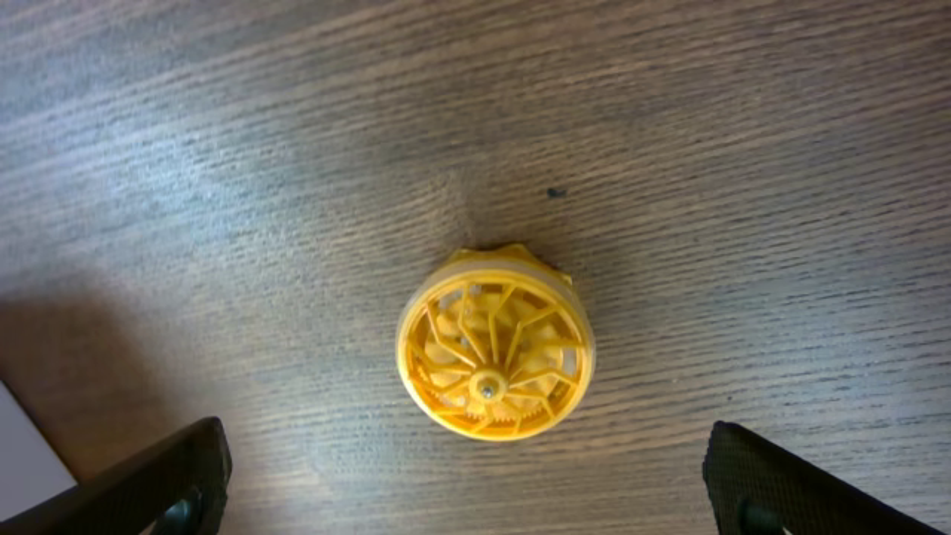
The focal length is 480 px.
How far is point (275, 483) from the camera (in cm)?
17.7
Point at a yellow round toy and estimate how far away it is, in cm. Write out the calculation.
Location: (494, 335)
Endpoints: (418, 292), (580, 400)
Span in the image = √((580 - 418)² + (400 - 292)²) = 195 px
Real span ≈ 5.0 cm
Distance = focal length × real span / span in the image = 480 × 5.0 / 195 = 12.3 cm
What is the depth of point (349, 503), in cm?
17.7
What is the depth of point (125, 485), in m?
0.067
